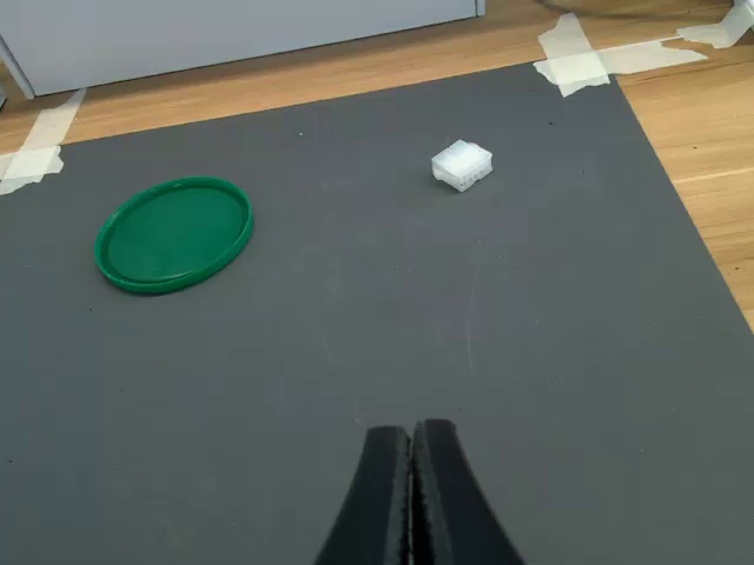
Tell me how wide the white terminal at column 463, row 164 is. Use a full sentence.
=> The estimated width of the white terminal at column 463, row 164 is 3.0 cm.
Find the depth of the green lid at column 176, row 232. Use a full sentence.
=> From the viewpoint of this photo, the green lid at column 176, row 232 is 40.7 cm away.
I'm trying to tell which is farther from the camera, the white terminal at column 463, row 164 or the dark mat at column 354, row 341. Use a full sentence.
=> Of the pair the white terminal at column 463, row 164 and the dark mat at column 354, row 341, the one farther out is the white terminal.
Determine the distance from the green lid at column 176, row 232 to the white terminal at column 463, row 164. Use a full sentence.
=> Taking depth into account, the green lid at column 176, row 232 and the white terminal at column 463, row 164 are 16.6 cm apart.
